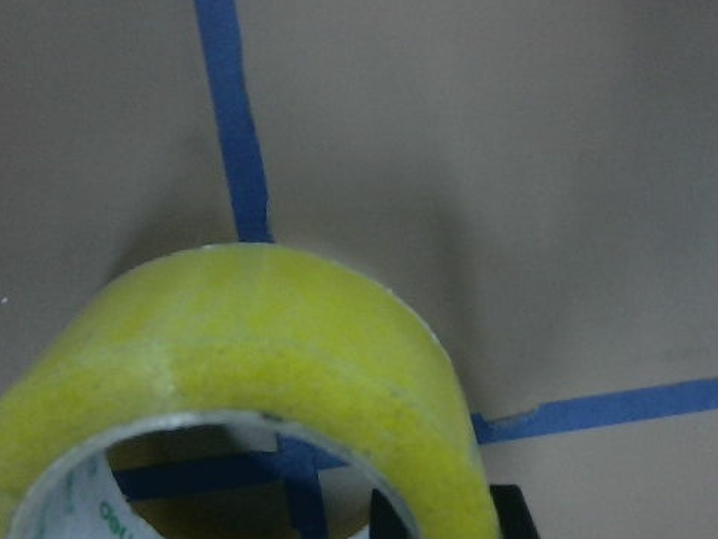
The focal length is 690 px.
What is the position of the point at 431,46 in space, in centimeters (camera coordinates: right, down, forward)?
(1.9, -5.8, 18.0)

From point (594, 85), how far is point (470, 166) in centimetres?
3.9

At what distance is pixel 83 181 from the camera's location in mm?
188

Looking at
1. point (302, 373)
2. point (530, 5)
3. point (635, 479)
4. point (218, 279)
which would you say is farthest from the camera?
point (635, 479)

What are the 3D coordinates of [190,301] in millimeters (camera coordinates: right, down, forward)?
(-34, 6, 141)

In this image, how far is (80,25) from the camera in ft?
0.592

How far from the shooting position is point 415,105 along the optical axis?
7.19 inches

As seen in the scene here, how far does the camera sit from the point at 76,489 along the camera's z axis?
0.168 meters

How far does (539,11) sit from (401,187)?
5.8 centimetres

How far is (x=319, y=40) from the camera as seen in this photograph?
0.180 m

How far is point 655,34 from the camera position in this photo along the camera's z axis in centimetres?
17.8

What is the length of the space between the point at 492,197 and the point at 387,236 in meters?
0.031

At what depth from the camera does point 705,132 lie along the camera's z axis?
0.183 m

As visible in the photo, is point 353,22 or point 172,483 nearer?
point 353,22

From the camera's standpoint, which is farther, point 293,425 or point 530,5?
point 530,5

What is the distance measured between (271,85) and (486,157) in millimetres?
60

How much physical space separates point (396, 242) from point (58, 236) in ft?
0.301

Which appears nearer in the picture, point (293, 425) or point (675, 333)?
point (293, 425)

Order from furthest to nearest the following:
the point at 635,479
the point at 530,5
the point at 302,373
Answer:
the point at 635,479, the point at 530,5, the point at 302,373

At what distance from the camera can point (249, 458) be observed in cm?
20.3

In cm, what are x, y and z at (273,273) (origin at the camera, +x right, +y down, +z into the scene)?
(-2.0, 0.1, 15.8)

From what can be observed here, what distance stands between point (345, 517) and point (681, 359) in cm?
11.0

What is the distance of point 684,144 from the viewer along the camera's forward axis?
0.183 metres
